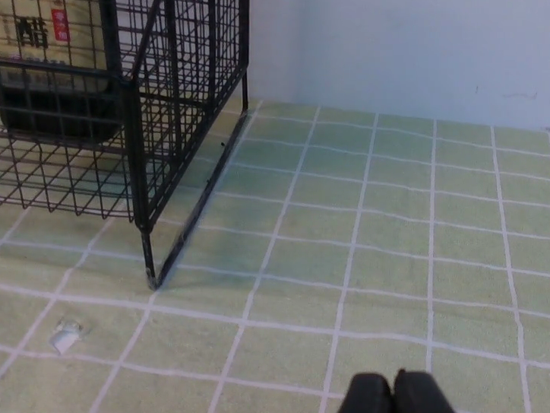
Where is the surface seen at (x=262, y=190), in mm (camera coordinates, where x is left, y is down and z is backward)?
(8, -11, -470)

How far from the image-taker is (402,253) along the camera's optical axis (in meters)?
0.41

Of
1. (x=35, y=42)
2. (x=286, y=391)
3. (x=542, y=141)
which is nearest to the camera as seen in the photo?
(x=286, y=391)

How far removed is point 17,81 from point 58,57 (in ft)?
0.09

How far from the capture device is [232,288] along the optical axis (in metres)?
0.38

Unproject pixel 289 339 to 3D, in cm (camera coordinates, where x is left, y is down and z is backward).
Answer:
(-0.7, 6.7, -34.9)

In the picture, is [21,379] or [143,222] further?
[143,222]

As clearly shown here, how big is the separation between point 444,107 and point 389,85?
0.05 metres

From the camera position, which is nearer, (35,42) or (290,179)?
(35,42)

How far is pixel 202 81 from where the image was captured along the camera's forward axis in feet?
1.55

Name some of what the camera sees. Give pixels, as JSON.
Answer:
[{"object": "mesh", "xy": [172, 74]}]

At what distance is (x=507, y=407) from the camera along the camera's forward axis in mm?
311

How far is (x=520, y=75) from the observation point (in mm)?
537

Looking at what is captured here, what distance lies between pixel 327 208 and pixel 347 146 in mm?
90

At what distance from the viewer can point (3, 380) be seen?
32.1cm

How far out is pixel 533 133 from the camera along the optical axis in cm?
55.3

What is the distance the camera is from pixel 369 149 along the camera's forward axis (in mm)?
524

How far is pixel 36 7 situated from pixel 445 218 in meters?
0.27
